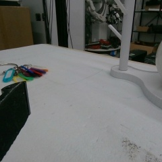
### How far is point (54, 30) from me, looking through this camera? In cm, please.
Looks like 172.0cm.

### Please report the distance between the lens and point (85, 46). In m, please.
Close to 2.987m.

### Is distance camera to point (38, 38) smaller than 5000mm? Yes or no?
Yes

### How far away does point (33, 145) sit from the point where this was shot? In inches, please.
I'd say 6.5in.

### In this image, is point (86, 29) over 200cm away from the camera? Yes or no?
Yes

